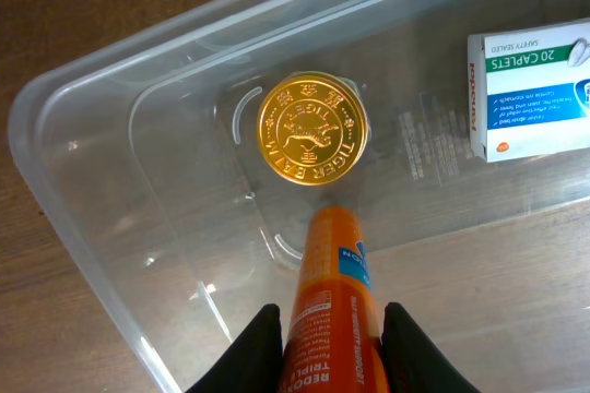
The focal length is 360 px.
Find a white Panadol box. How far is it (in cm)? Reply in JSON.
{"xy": [577, 83], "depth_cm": 13.6}
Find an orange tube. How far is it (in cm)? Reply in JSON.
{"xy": [333, 347], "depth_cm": 8.8}
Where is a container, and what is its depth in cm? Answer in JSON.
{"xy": [176, 214], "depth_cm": 20.4}
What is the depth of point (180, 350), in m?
0.239
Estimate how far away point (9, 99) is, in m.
0.187
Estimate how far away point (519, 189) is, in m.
0.187
